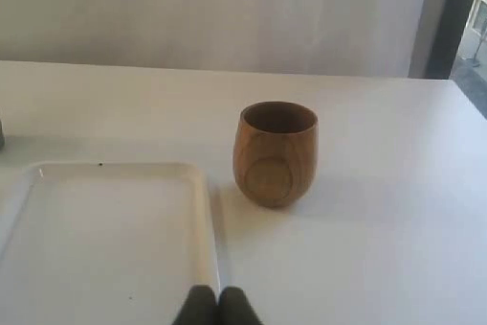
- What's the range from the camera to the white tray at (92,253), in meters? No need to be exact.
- Looks like 0.39 m.
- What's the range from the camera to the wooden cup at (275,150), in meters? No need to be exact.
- Looks like 0.41 m.
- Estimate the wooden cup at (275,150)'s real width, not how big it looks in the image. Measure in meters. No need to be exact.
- 0.08 m or so.
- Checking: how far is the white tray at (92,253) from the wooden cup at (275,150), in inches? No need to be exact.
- 7 in
